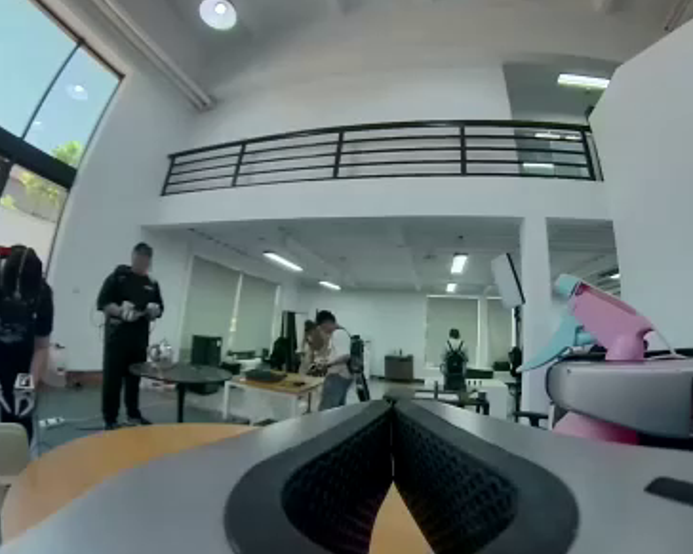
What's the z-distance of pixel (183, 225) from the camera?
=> 3.21 metres
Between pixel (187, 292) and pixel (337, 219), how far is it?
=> 2.92 metres
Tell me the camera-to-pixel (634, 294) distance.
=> 1.52 metres
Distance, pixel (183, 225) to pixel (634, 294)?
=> 4.46 metres
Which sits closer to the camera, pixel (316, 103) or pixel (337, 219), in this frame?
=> pixel (337, 219)
